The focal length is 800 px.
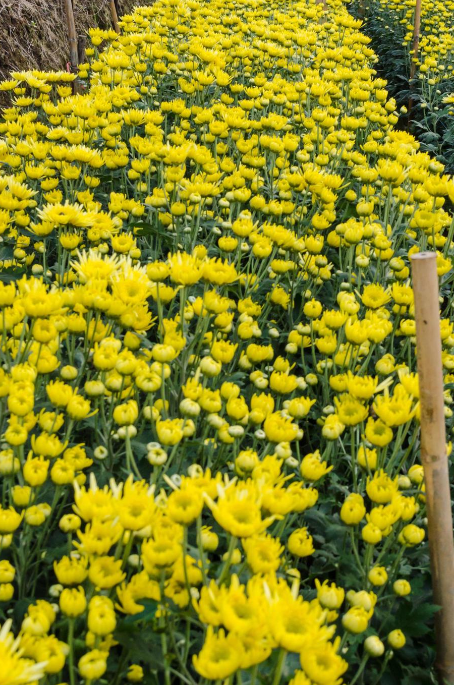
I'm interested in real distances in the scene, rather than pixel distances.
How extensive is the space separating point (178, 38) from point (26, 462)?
3470 millimetres

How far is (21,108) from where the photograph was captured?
358 centimetres

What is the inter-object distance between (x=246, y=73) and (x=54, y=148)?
1789 millimetres

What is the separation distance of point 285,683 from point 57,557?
0.42m

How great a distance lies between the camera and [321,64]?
3.97 m

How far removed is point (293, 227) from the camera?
249 cm

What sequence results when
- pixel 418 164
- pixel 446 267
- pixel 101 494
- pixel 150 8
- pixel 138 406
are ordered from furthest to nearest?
pixel 150 8 > pixel 418 164 > pixel 446 267 > pixel 138 406 > pixel 101 494

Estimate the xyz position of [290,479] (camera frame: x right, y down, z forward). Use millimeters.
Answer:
(133, 285, 1671)

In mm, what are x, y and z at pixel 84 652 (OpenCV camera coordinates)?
(-185, 402, 1058)

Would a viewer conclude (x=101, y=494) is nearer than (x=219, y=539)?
Yes

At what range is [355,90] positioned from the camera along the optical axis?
314 centimetres

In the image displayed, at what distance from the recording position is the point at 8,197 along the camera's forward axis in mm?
2097

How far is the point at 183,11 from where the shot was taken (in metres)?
4.22

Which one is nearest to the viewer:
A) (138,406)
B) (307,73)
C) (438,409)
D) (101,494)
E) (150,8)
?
(101,494)

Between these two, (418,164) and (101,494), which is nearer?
(101,494)

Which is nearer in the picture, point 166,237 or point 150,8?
point 166,237

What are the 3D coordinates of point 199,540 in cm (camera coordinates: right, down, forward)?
(-3, 24, 98)

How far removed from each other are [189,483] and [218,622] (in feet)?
0.60

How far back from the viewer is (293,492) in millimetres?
1153

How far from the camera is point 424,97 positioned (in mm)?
5537

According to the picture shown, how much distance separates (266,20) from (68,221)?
3.07 m

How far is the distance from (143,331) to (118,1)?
8.15 m

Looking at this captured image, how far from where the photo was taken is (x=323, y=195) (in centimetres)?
227
